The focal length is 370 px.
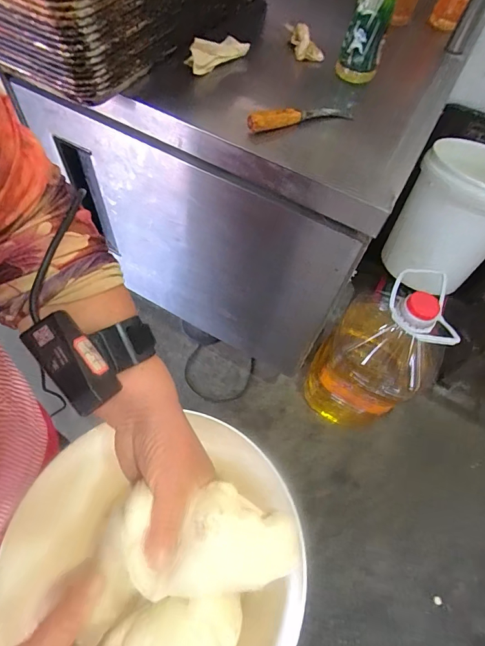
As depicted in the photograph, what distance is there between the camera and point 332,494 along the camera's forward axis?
1.078 metres

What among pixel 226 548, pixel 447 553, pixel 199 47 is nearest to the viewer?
pixel 226 548

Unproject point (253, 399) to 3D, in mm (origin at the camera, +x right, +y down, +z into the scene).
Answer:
(36, 251, 1232)

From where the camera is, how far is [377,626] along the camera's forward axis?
930 mm

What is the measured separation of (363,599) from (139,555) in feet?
3.101

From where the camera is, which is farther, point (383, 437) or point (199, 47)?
point (383, 437)

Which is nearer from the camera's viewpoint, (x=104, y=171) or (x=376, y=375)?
(x=104, y=171)

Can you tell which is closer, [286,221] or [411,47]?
[286,221]

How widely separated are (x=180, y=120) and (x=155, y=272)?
454 mm

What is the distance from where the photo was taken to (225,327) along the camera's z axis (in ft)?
3.299

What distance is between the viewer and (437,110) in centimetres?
90.5

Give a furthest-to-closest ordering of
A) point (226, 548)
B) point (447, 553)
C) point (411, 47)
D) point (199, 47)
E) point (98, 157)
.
point (447, 553), point (411, 47), point (98, 157), point (199, 47), point (226, 548)

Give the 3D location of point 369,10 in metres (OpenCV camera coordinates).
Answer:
(0.204, -0.502, 0.590)

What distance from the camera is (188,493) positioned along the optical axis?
0.274 m

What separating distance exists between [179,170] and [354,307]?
0.607 meters

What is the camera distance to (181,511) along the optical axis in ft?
0.874

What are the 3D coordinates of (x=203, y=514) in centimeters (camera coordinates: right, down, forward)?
(-2.8, 13.3, 26.3)

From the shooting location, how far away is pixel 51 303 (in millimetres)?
270

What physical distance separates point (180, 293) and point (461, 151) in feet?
2.979

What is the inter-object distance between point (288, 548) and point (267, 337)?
0.665 metres

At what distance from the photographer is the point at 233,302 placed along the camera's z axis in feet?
2.889

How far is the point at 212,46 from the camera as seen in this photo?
611 millimetres

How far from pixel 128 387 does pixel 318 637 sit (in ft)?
3.227
